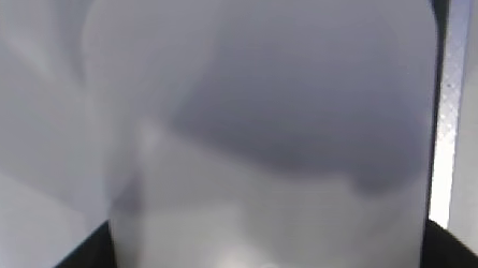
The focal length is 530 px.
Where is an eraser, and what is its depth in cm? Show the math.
Location: (262, 192)
Endpoints: (107, 184), (425, 184)
Apparent size = 425 - 107 = 318 px
Physical size ≈ 6.1 cm
Distance from the camera = focal length · physical size / apparent size = 530 · 6.1 / 318 = 10.2 cm
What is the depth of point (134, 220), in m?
0.10
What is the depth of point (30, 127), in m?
0.13
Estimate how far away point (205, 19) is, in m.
0.09
